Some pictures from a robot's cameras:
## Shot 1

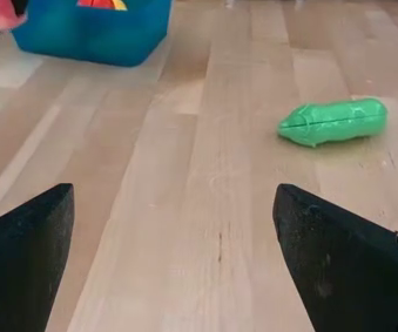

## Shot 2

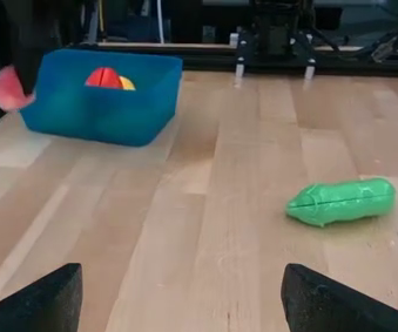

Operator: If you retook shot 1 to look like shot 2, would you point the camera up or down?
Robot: up
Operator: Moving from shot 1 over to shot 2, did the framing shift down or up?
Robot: up
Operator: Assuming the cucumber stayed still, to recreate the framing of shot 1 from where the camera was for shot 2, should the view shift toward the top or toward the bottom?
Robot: toward the bottom
